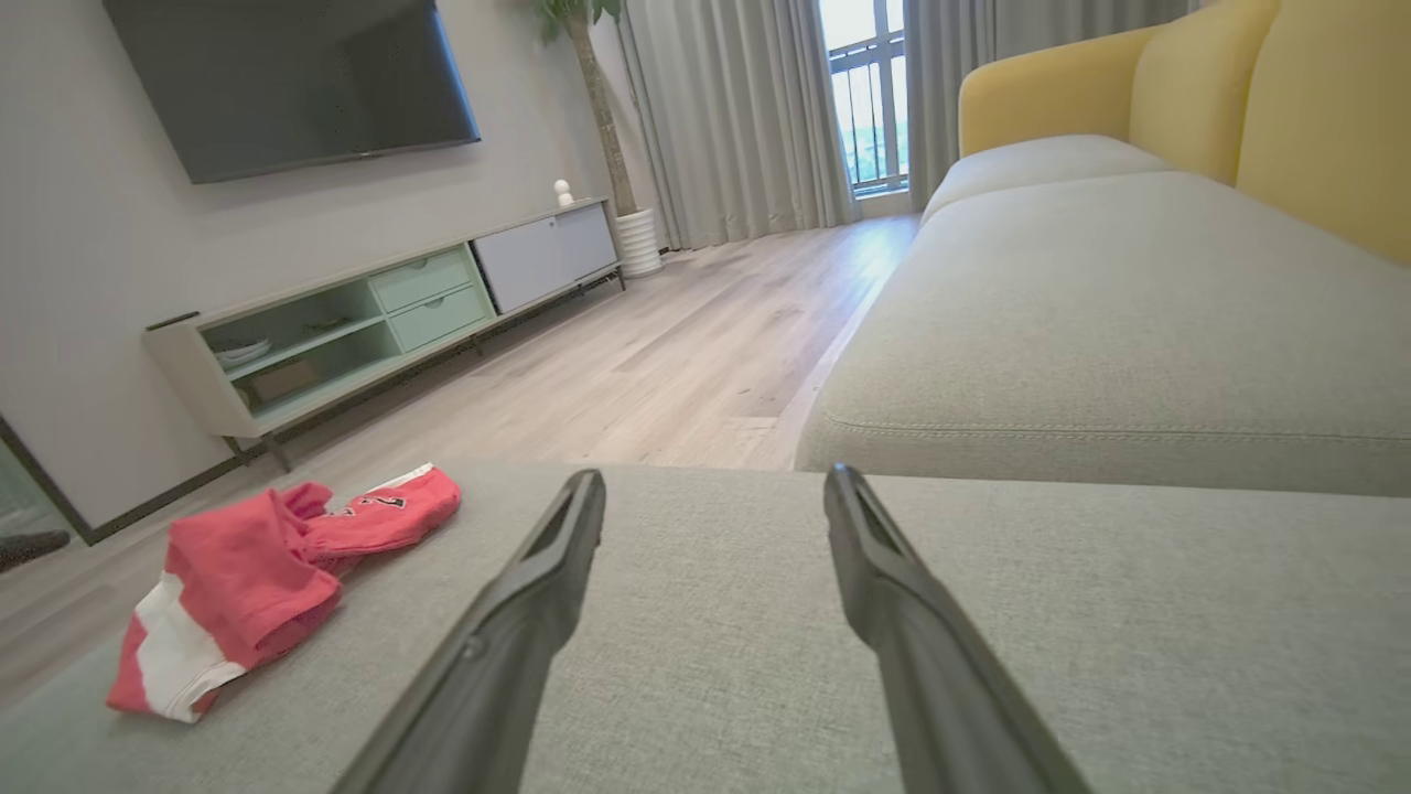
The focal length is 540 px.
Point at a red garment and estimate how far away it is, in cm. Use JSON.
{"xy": [243, 597], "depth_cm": 28.9}
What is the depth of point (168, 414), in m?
1.673
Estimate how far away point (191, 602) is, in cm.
31.2
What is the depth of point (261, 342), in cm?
172.8
